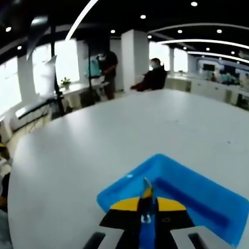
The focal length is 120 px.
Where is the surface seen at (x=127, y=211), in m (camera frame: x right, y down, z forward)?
(-0.001, 0.063, 0.074)

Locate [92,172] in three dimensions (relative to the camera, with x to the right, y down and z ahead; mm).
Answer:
(-72, 100, 241)

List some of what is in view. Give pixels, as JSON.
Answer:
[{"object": "tweezers", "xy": [147, 193]}]

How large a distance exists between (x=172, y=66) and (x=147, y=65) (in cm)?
195.1

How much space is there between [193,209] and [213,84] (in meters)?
2.442

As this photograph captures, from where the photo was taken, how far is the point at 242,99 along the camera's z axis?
256.3 cm

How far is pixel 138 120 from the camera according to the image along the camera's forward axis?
45.5 cm

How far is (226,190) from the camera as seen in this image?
98 mm

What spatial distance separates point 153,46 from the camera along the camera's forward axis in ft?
13.095

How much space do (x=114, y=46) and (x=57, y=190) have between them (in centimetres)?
452.4

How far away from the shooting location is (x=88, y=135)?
0.390m

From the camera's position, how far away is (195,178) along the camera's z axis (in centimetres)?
13.9

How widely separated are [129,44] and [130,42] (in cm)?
8.5

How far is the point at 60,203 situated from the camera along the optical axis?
0.170 meters

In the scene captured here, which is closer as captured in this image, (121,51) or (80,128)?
(80,128)

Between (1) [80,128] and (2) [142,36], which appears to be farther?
(2) [142,36]

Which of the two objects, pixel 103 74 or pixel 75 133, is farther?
pixel 103 74

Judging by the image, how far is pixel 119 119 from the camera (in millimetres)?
481
